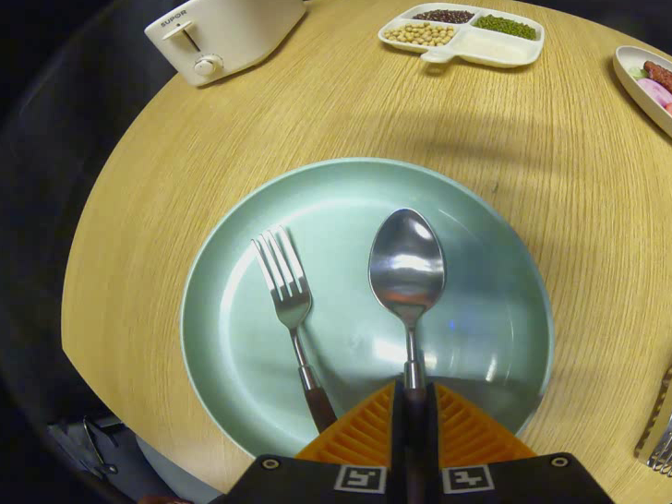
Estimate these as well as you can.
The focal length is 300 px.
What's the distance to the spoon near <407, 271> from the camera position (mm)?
154 mm

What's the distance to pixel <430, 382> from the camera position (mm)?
139 mm

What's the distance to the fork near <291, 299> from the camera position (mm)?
174 mm

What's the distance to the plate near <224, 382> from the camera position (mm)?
166 mm

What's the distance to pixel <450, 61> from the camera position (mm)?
208 mm

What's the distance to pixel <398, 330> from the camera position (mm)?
155 mm

